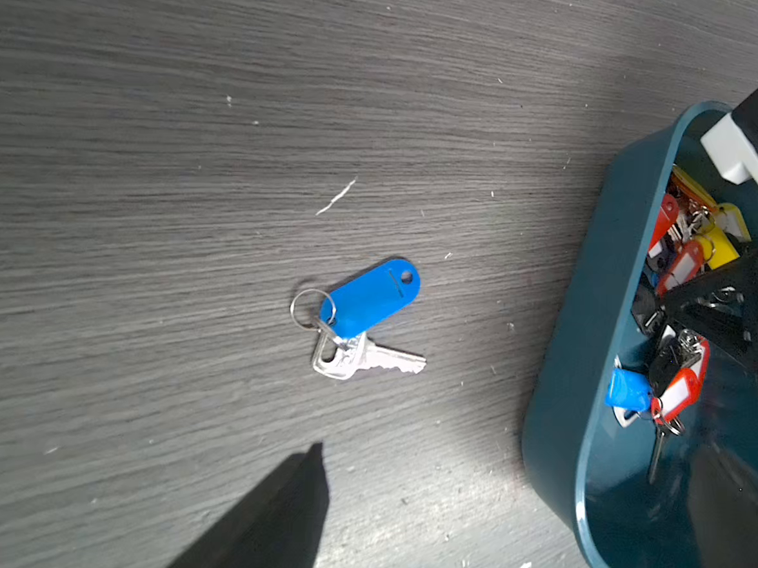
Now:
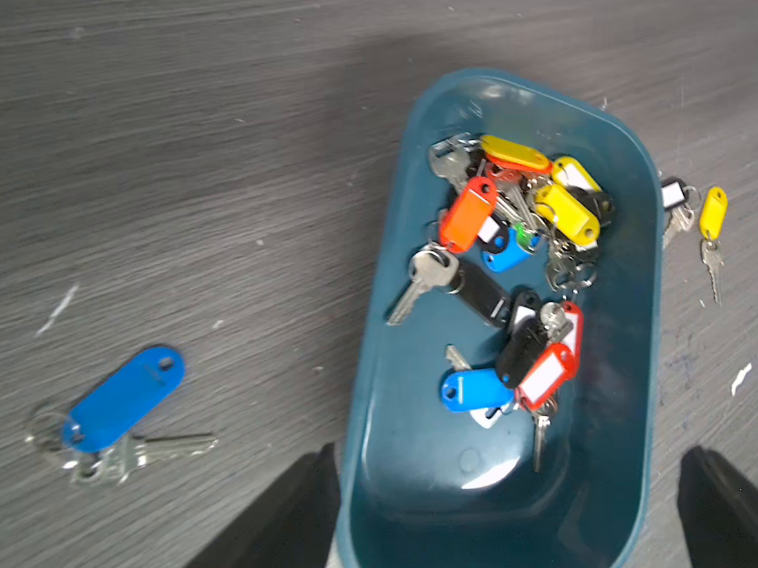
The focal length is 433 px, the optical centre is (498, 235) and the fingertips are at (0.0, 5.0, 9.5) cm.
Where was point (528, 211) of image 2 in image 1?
[687, 238]
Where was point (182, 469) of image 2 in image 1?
[394, 381]
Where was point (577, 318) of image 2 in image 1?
[704, 351]
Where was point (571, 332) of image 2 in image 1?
[698, 362]
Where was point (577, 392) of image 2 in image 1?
[695, 420]
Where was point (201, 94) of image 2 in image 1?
[478, 47]
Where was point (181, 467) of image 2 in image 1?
[393, 380]
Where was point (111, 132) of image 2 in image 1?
[409, 54]
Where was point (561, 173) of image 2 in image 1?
[721, 216]
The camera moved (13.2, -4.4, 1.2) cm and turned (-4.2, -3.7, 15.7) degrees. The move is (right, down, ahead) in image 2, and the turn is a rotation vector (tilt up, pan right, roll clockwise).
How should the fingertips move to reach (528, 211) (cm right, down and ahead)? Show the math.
Same point in image 1: (687, 238)
Lens distortion: small
Corrected for the turn = (687, 238) rotated by (4.2, 3.7, -15.7) degrees = (711, 149)
Shift in x = 711 - 528 = 183 px
Pixels from centre = 711 - 498 = 213 px
Depth = (focal length * move right - pixels from centre * move ahead) / shift = (433 * 13.2 - 213 * 1.2) / 183 = (5715.6 - 255.6) / 183 = 5460 / 183 = 29.8 cm
Right of the camera ≈ 2.0 cm
Down from the camera ≈ -1.5 cm
Offset = (right, down, depth) - fingertips = (2.0, -1.5, 29.8) - (0.0, 5.0, 9.5) = (2.0, -6.5, 20.3) cm
Would closing now pinch that exact spot? no
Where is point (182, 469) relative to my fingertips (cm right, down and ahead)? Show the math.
Same point in image 1: (394, 381)
Lens distortion: small
Corrected for the turn = (394, 381) rotated by (4.2, 3.7, -15.7) degrees = (462, 364)
Shift in x = 462 - 182 = 280 px
Pixels from centre = 462 - 498 = -36 px
Depth = (focal length * move right - pixels from centre * move ahead) / shift = (433 * 13.2 - (-36) * 1.2) / 280 = (5715.6 - (-43.2)) / 280 = 5758.8 / 280 = 20.6 cm
Right of the camera ≈ -15.1 cm
Down from the camera ≈ 10.5 cm
Offset = (right, down, depth) - fingertips = (-15.1, 10.5, 20.6) - (0.0, 5.0, 9.5) = (-15.1, 5.5, 11.1) cm
Would closing now pinch that exact spot? no
